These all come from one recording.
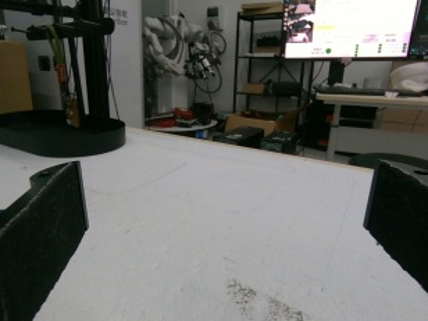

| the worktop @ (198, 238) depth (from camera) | 0.237 meters |
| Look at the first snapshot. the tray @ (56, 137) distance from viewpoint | 0.406 meters |
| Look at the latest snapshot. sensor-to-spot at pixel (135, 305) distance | 0.169 meters |
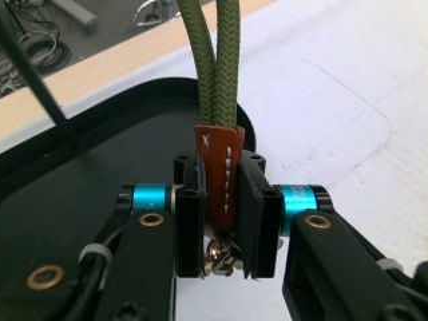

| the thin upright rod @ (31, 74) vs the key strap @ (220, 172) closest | The key strap |
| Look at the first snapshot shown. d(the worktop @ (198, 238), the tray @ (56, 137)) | 0.283 meters |
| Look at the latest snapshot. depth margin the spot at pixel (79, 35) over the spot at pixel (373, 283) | 1.444 meters |
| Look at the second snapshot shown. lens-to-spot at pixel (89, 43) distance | 1.464 meters |
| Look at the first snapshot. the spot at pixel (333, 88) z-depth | 1.468 meters |
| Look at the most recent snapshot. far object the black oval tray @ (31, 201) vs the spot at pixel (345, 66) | The spot at pixel (345, 66) |
